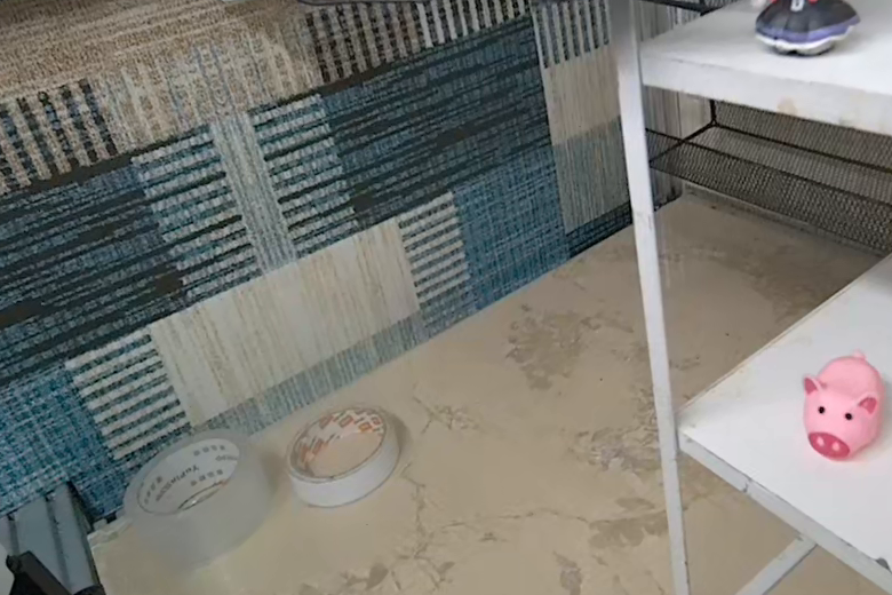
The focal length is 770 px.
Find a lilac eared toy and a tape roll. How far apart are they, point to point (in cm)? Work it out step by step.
Lilac eared toy: at (804, 22), depth ≈ 24.7 cm
Tape roll: at (347, 446), depth ≈ 64.6 cm
Difference in the image plane ≈ 32.3 cm
Depth difference = 64.6 - 24.7 = 39.9 cm
Straight-line distance = sqrt(difference in the image plane^2 + depth difference^2) = sqrt(32.3^2 + 39.9^2) = 51.3 cm
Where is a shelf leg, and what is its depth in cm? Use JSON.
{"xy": [629, 108], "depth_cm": 29.8}
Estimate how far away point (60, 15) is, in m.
0.594
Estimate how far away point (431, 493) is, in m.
0.606
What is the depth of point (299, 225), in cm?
75.5
